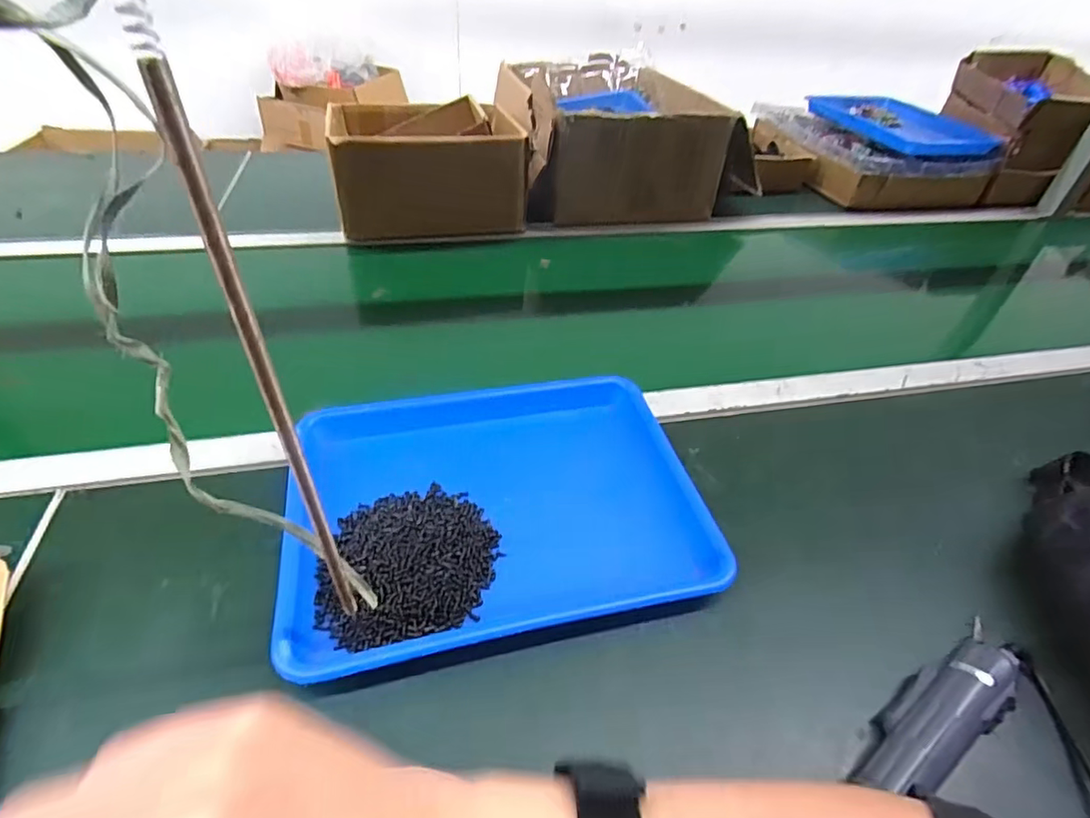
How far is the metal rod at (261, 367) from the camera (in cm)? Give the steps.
Opposite edges: (149, 55), (345, 610)
Real span ≈ 26.9 cm
Span in the image = √((345 - 149)² + (610 - 55)²) = 589 px
Focal length ≈ 550 px
Distance = focal length × real span / span in the image = 550 × 26.9 / 589 = 25.1 cm
